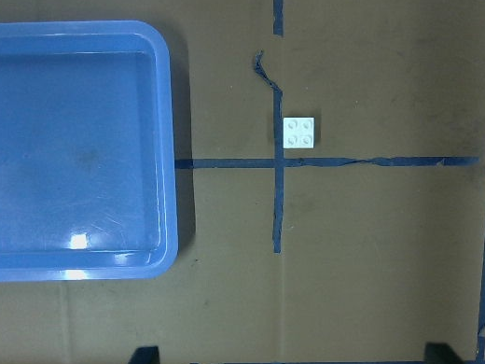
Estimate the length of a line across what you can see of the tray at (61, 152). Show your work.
True size ~ 26.5 cm
Edge pixels: (61, 21), (68, 280)
Size in the image = sqrt((68 - 61)**2 + (280 - 21)**2) = 259 px
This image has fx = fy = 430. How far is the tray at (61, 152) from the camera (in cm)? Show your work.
Distance from the camera = focal length * true size / size in the image = 430 * 26.5 / 259 = 44.0 cm
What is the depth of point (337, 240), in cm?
48.9
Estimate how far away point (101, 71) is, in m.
0.461
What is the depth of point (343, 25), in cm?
45.7
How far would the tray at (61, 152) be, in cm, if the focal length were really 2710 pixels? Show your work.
Distance from the camera = focal length * true size / size in the image = 2710 * 26.5 / 259 = 277.3 cm
